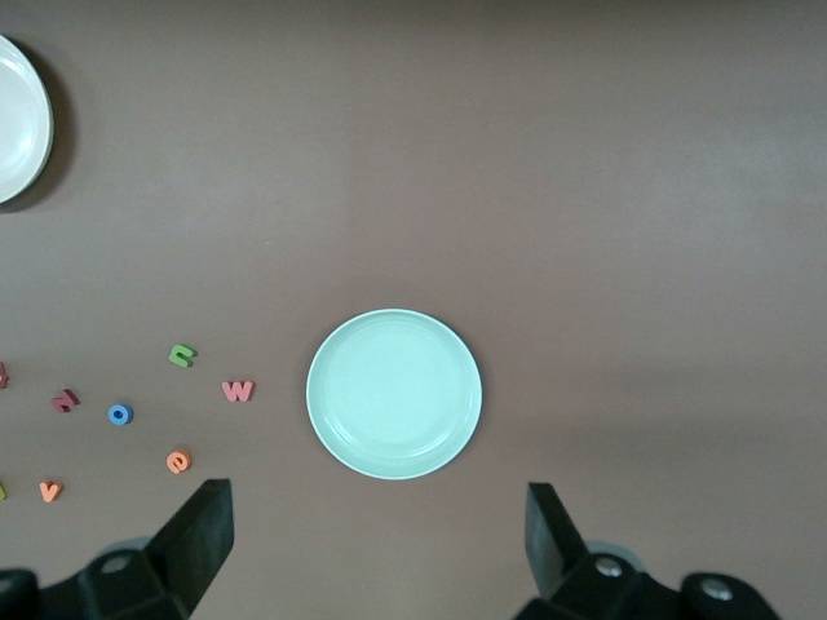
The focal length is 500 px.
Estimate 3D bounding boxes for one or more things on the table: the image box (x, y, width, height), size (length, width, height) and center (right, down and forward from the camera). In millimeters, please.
- turquoise plate: [306, 309, 176, 170], [193, 192, 18], [-22, 97, 577] mm

